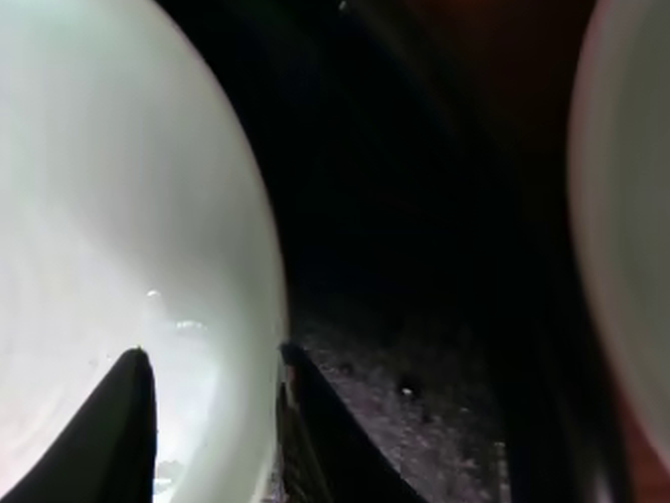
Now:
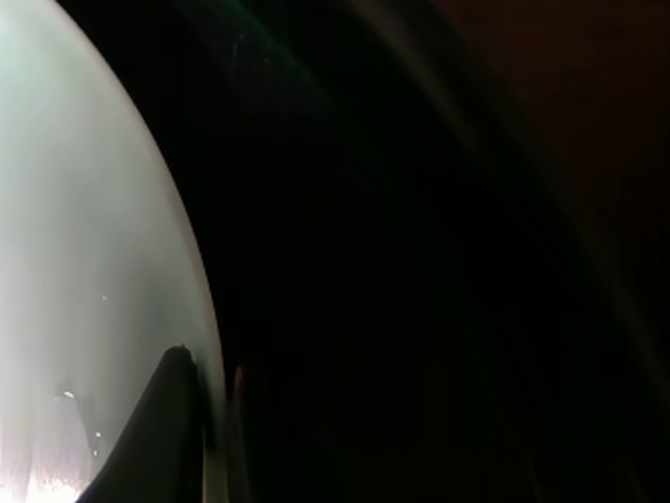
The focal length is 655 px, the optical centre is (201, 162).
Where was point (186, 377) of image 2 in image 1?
on the gripper
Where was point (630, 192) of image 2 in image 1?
[549, 134]
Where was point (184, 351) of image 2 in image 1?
on the gripper
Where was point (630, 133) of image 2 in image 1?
[549, 93]
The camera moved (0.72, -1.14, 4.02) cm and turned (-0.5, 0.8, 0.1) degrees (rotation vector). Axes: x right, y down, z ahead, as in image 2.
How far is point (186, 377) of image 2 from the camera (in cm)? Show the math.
Same point in image 1: it moves with the camera, so can't triangulate
Depth by eye ≈ 8.2 cm
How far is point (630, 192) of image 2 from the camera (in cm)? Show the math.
Same point in image 1: (549, 134)
Lens distortion: small
Without the rotation = (549, 134) rotated by (0.5, -0.8, -0.1) degrees = (537, 128)
Parallax in x = 537 - 630 = -93 px
Pixels from centre = 537 - 201 = 336 px
Depth = (focal length × move right - pixels from centre × move ahead) / parallax = (655 × 0.72 - 336 × 4.02) / (-93) = (471.6 - 1350.72) / (-93) = -879.12 / (-93) = 9.5 cm
